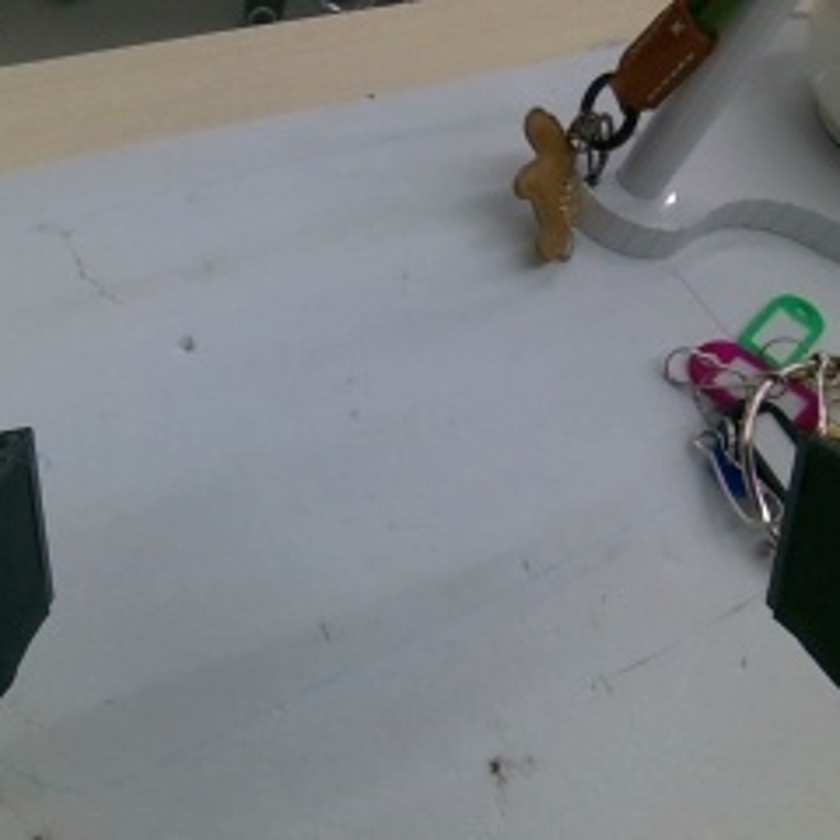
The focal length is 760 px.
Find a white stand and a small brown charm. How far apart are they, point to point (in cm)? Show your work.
White stand: pixel (768, 180), depth: about 31.5 cm
Small brown charm: pixel (547, 176), depth: about 27.9 cm
Difference across the image: about 10.3 cm
Depth difference = 31.5 - 27.9 = 3.6 cm
Distance = sqrt(difference across the image^2 + depth difference^2) = sqrt(10.3^2 + 3.6^2) = 10.9 cm
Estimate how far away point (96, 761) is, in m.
0.187
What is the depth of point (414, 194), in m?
0.299
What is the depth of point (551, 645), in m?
0.220
